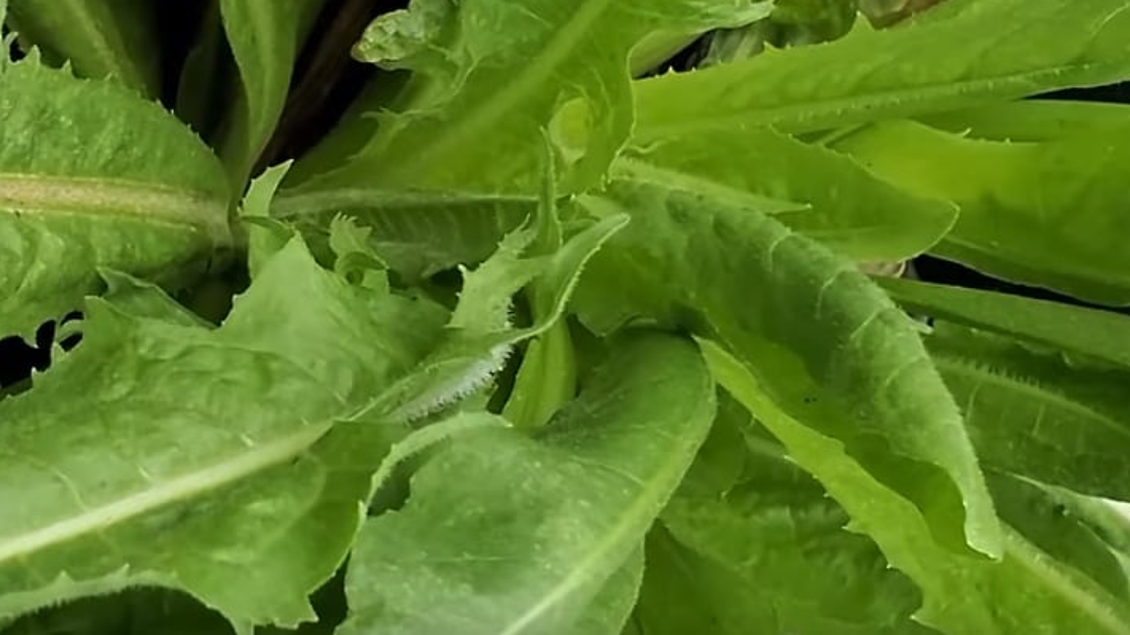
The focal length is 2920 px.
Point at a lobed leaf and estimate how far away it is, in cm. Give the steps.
Pixel: (806, 352)
Opposite edges: (586, 198), (1000, 546)
Apparent size = sqrt((1000 - 586)**2 + (546 - 198)**2) = 541 px
True size ~ 6.0 cm
Distance from the camera = focal length * true size / apparent size = 2920 * 6.0 / 541 = 32.4 cm
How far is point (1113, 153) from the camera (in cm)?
35.0
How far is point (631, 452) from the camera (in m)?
0.323
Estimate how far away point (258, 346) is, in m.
0.321
